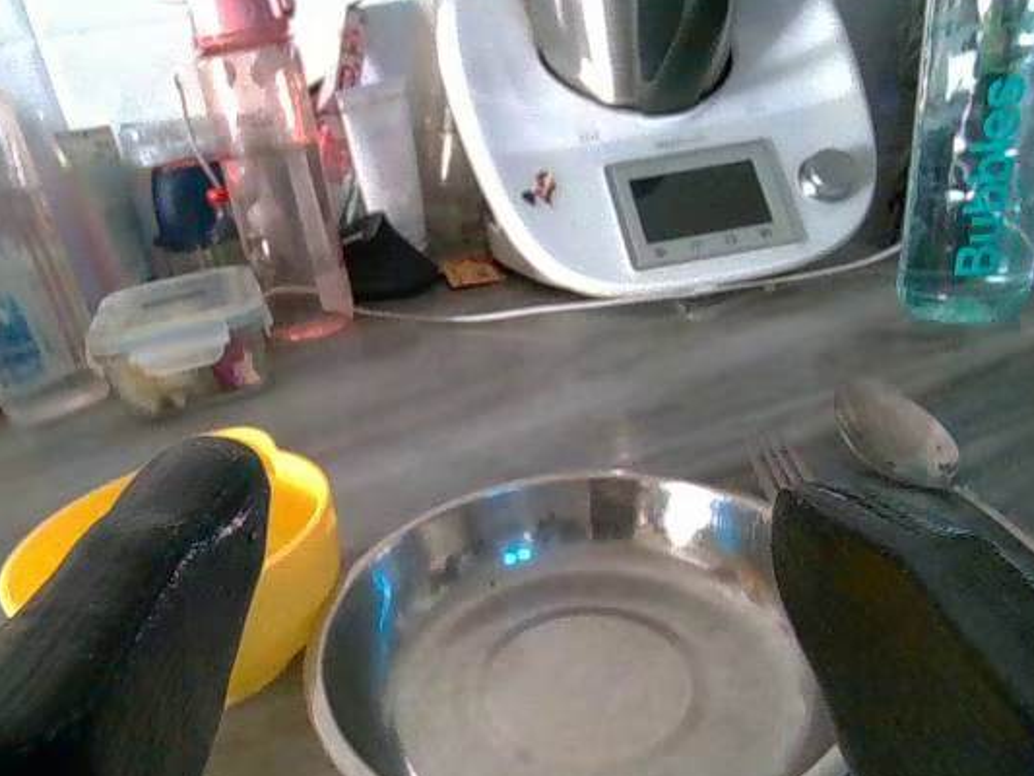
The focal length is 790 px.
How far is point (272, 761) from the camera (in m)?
0.237
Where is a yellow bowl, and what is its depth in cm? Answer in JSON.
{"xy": [303, 551], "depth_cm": 24.4}
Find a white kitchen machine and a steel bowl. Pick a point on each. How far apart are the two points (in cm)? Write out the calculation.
White kitchen machine: at (666, 134), depth ≈ 56.7 cm
Steel bowl: at (559, 674), depth ≈ 24.8 cm
Difference across the image ≈ 31.6 cm
Depth difference = 56.7 - 24.8 = 31.9 cm
Total distance = √(difference across the image² + depth difference²) = √(31.6² + 31.9²) = 44.9 cm
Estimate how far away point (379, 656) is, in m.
0.249
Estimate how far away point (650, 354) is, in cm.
48.5
